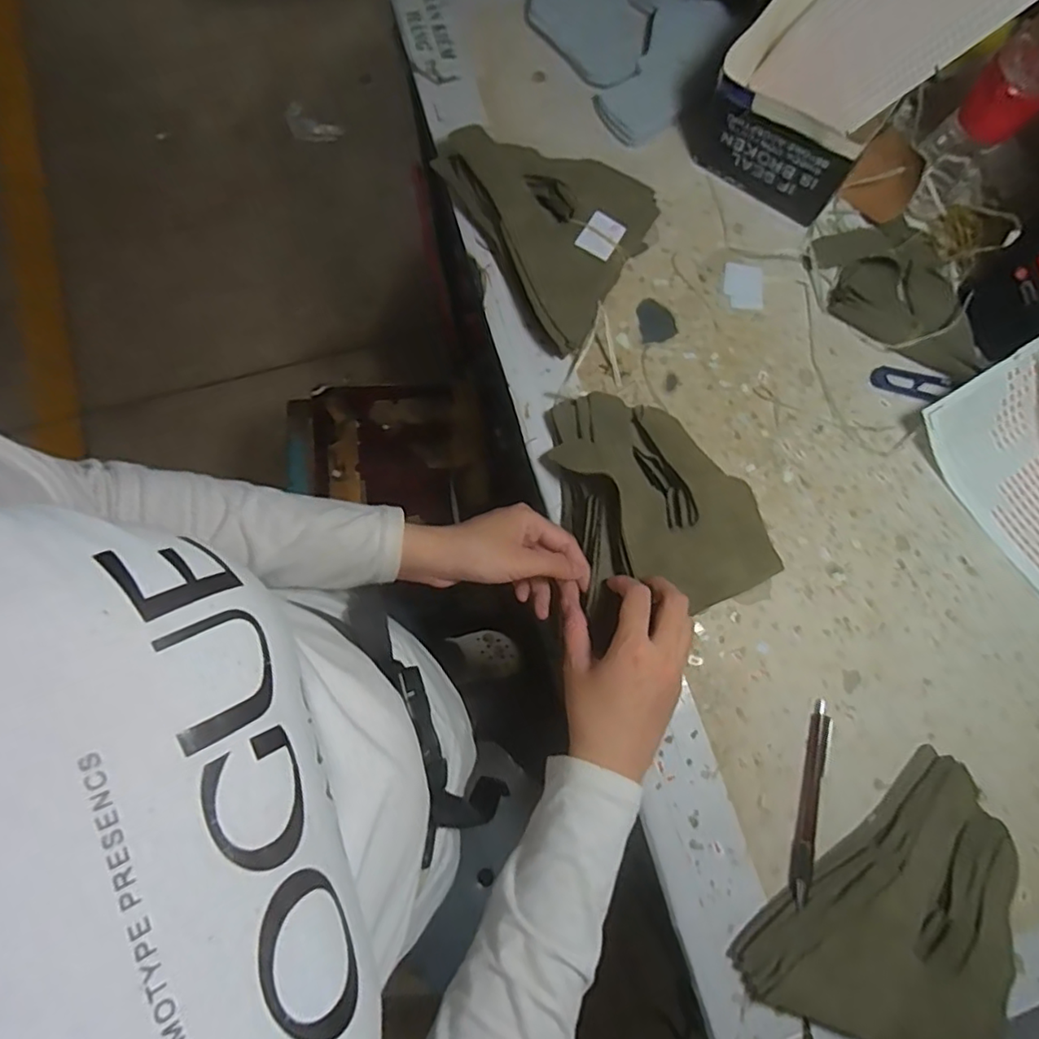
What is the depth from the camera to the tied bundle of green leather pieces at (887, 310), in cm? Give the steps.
Edges: (884, 224), (956, 384)
Physical span parallel to the image plane ≈ 15.5 cm
Span in pixels = √((956 − 884)² + (384 − 224)²) = 175 px
Focal length ≈ 610 px
Distance from the camera = focal length × physical span / span in pixels = 610 × 15.5 / 175 = 54.0 cm
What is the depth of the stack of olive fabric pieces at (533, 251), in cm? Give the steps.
Edges: (454, 130), (591, 331)
Physical span parallel to the image plane ≈ 21.5 cm
Span in pixels = √((591 − 454)² + (331 − 130)²) = 243 px
Distance from the camera = focal length × physical span / span in pixels = 610 × 21.5 / 243 = 54.0 cm
